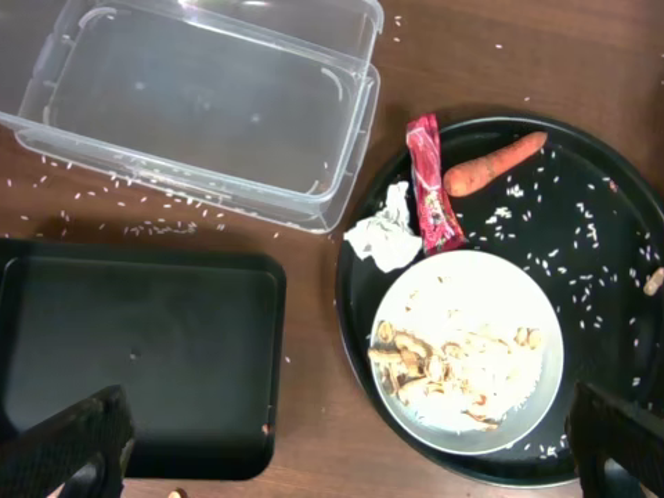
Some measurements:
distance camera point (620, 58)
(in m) 0.50
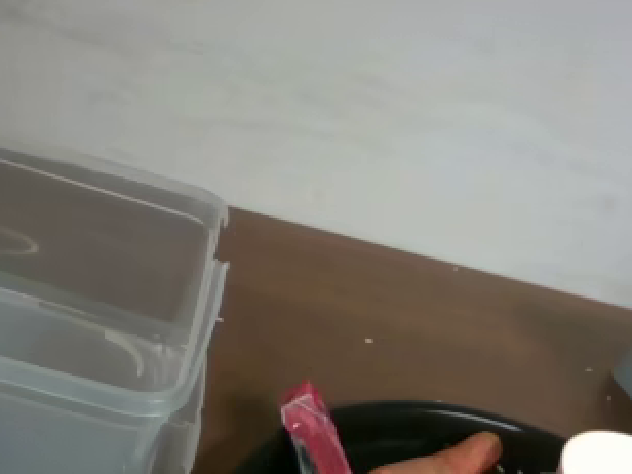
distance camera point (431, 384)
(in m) 0.48
